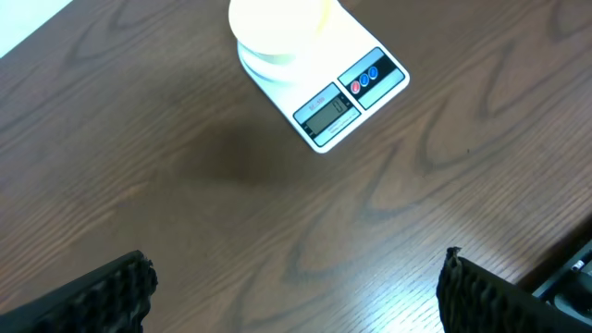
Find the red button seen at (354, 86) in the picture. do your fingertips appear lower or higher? The fingertips are lower in the picture.
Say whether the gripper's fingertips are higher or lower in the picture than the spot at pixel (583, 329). The gripper's fingertips are higher in the picture.
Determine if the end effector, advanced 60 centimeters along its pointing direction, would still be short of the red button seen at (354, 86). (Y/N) N
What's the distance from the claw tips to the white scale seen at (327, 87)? Distance is 31.2 centimeters.
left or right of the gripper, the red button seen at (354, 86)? Easy: right.
